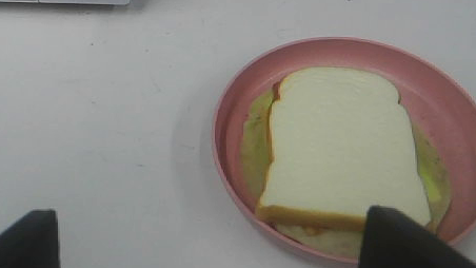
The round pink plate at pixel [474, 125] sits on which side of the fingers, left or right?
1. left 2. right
2
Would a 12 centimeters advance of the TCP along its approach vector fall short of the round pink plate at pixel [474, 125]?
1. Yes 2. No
1
